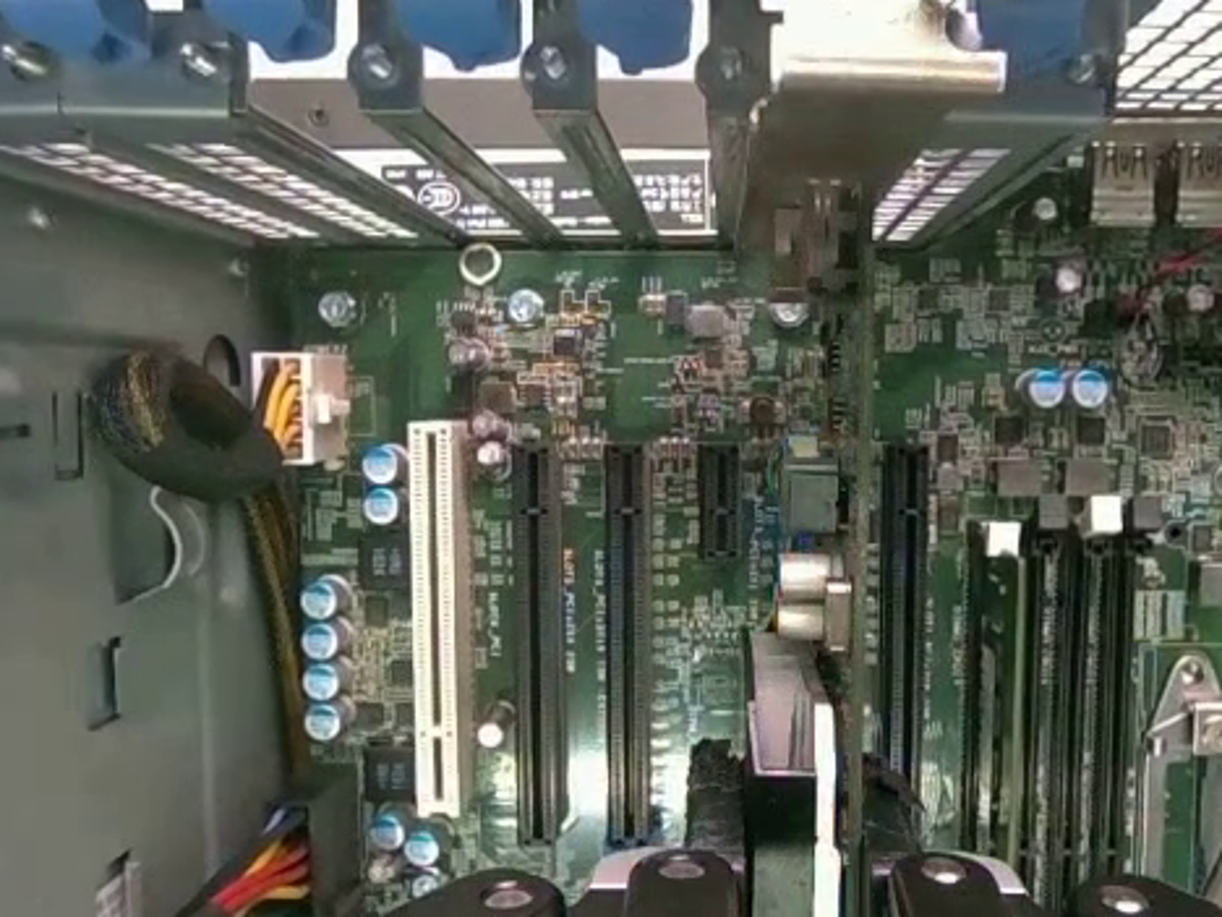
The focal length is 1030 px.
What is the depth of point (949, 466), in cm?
23.1
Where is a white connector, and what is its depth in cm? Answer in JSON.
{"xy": [309, 414], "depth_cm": 20.6}
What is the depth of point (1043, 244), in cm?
22.7
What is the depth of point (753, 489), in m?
0.231
